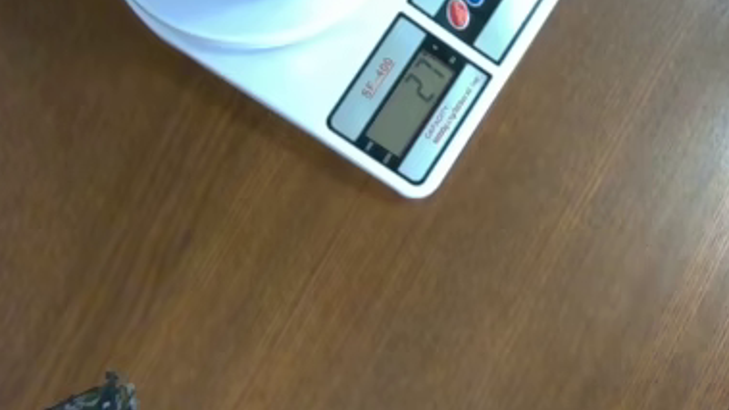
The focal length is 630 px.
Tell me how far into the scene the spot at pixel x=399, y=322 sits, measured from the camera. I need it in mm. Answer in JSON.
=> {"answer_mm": 314}
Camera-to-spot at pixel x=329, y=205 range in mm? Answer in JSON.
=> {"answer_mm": 323}
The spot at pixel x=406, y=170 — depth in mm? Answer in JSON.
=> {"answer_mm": 305}
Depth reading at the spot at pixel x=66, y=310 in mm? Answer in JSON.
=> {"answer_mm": 325}
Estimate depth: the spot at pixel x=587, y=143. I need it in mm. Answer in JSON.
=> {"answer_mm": 318}
